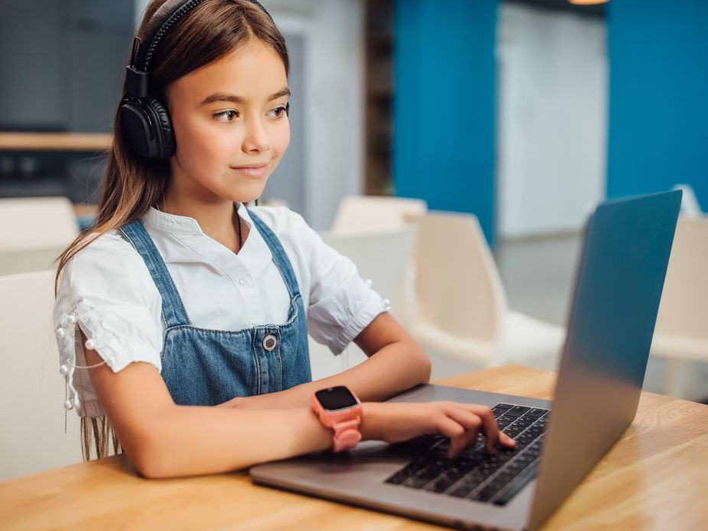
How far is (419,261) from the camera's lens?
2.57 m

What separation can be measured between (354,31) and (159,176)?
7.52 metres

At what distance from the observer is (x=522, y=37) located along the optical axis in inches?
382

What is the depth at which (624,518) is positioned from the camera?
65cm

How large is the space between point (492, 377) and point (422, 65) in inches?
269

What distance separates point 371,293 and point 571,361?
615 mm

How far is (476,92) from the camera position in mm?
8145

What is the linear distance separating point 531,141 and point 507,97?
29.0 inches

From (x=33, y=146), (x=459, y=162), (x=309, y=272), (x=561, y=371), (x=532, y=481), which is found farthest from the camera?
(x=459, y=162)

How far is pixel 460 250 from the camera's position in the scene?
2368 millimetres

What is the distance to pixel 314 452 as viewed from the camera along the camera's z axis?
0.79m

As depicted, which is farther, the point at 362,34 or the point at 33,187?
the point at 362,34

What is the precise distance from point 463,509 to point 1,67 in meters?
5.97

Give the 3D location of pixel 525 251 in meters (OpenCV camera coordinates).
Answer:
(1.91, -0.16, 8.65)

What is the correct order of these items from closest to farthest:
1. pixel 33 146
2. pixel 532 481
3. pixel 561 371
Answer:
pixel 561 371
pixel 532 481
pixel 33 146

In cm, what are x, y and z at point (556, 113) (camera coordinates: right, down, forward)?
(271, -204, 1034)

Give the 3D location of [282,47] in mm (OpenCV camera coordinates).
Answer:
(-98, -299, 1050)

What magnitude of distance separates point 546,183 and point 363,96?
3313 mm

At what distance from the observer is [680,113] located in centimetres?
552

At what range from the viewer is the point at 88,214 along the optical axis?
4737 mm

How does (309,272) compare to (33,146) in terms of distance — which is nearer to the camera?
(309,272)

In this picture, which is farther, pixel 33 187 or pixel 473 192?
pixel 473 192

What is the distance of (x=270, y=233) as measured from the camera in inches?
45.6
